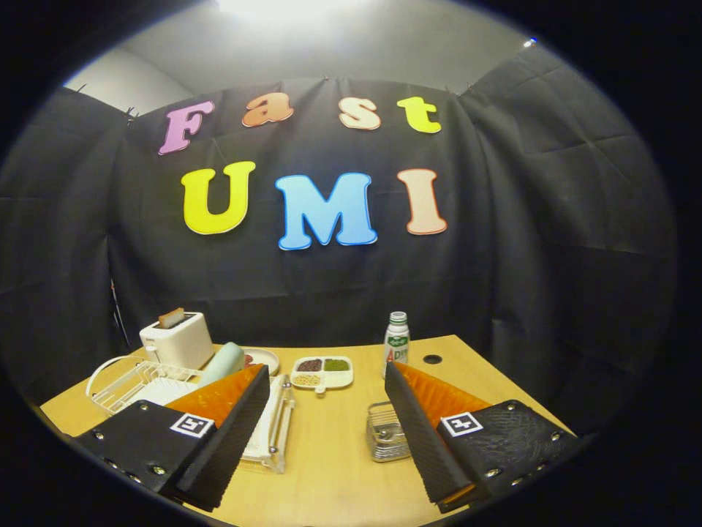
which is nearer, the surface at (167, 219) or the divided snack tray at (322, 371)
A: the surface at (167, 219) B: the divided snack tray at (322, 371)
B
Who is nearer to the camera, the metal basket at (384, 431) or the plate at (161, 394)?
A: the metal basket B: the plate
A
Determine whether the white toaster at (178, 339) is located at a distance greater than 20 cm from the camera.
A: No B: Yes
B
